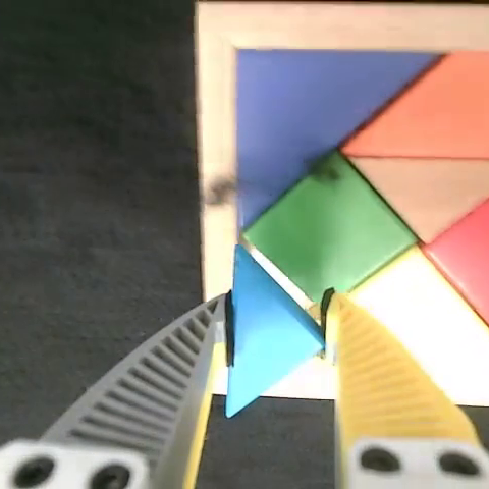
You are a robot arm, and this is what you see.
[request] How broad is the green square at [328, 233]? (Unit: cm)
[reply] 3.5 centimetres
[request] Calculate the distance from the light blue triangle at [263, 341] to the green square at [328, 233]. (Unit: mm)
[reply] 35 millimetres
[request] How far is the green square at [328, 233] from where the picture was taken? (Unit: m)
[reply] 0.130 metres
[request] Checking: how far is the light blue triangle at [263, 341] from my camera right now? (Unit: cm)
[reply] 11.7 centimetres
